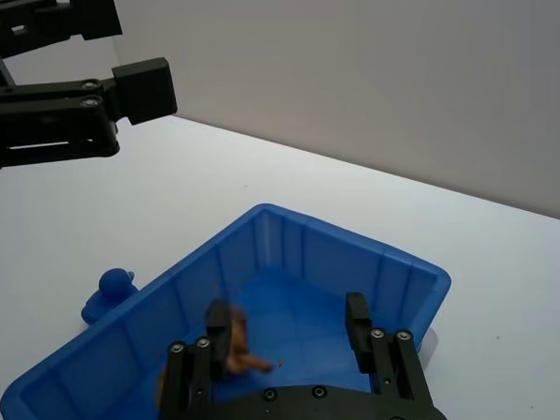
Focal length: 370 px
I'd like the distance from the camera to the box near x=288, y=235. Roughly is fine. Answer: Around 0.34 m.
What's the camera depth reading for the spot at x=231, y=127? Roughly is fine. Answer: About 0.68 m.
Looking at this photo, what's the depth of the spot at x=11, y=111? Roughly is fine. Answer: Around 0.11 m.
